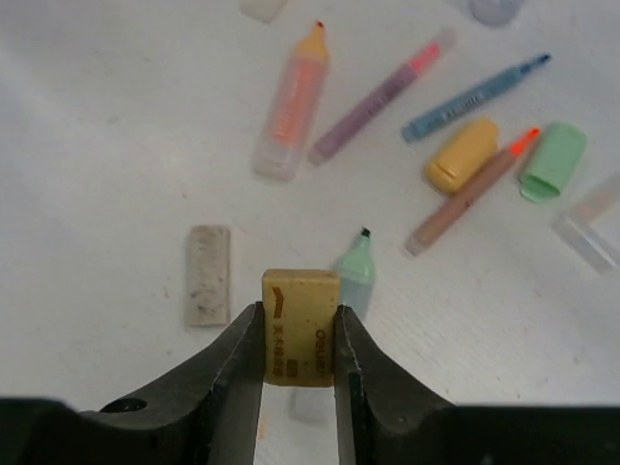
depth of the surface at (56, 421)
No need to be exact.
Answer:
Approx. 4 cm
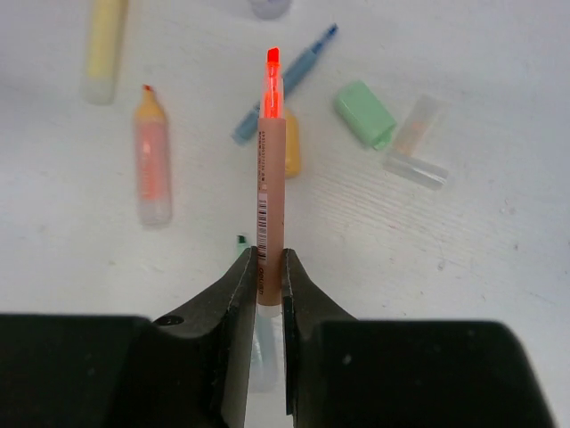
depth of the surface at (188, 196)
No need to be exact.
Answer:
Approx. 26 cm
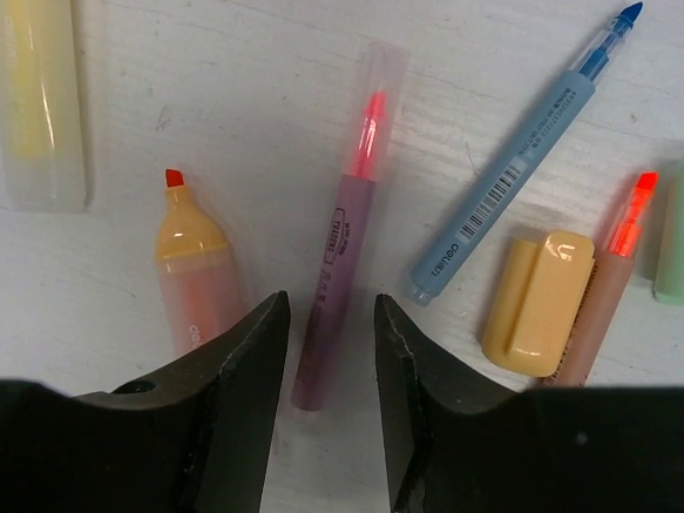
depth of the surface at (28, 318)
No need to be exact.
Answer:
Approx. 16 cm
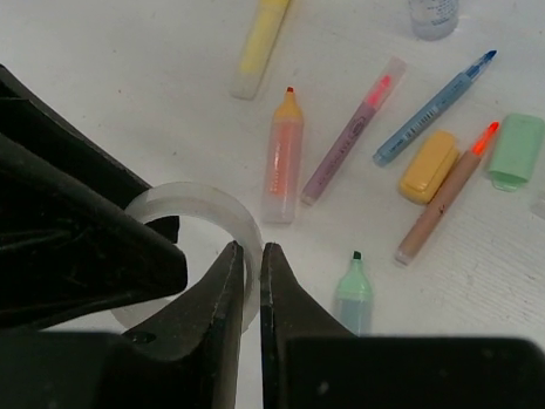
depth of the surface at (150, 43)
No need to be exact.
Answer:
Approx. 42 cm
